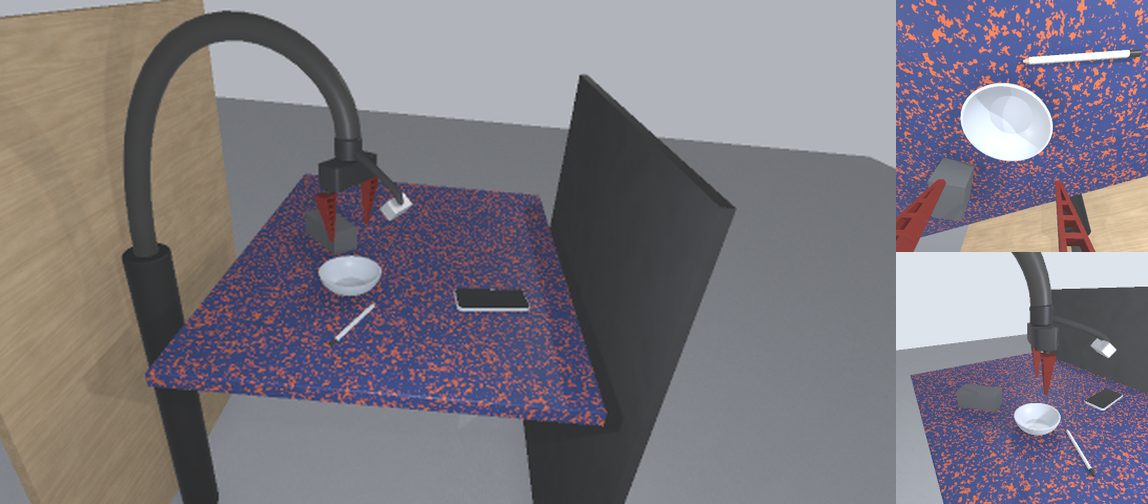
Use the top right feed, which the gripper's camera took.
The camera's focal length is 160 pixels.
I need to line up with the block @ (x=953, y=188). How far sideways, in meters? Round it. Left by 0.12 m
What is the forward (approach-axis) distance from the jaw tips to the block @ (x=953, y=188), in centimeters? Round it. 7 cm
